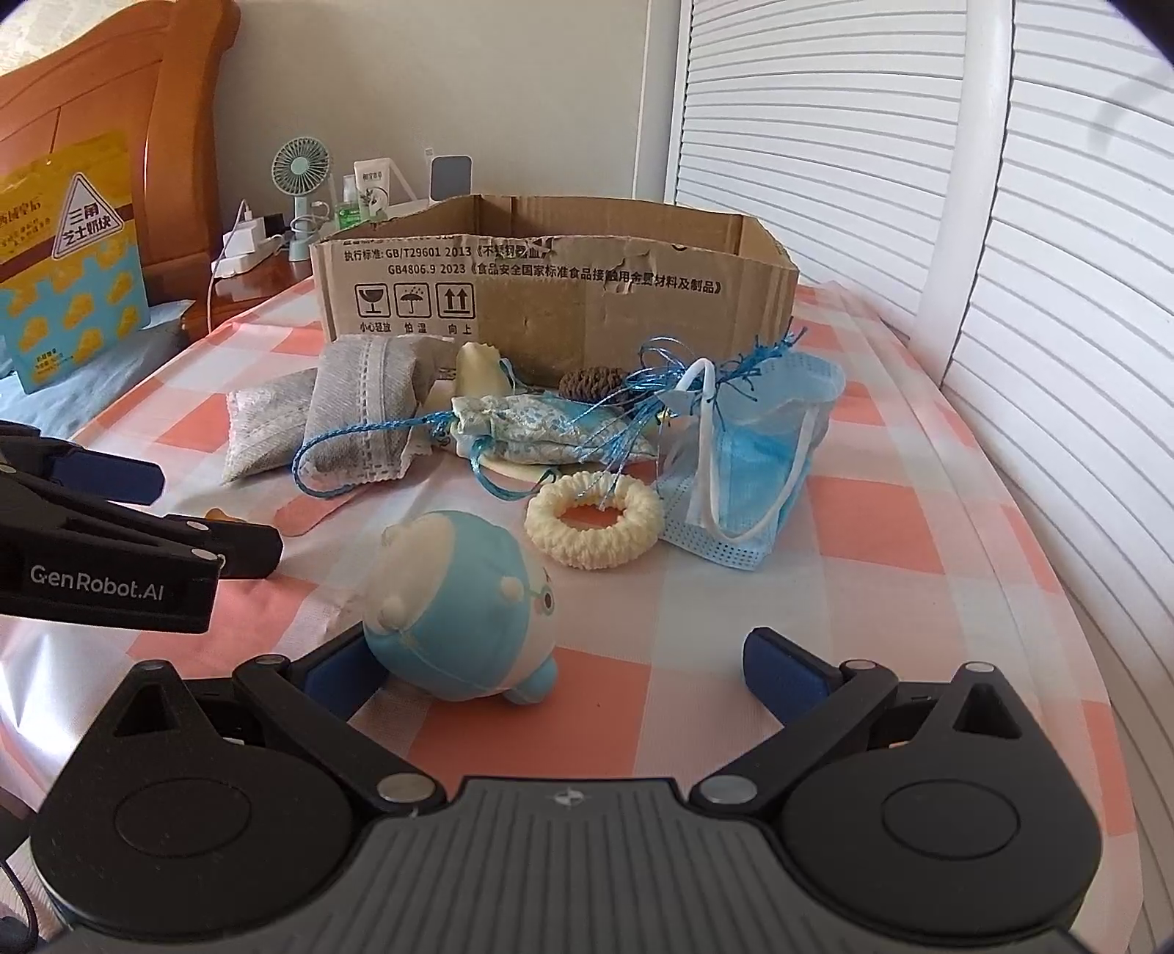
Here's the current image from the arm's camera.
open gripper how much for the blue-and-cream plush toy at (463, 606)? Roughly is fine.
4 cm, roughly.
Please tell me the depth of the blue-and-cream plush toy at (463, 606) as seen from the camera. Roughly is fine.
Around 10 cm.
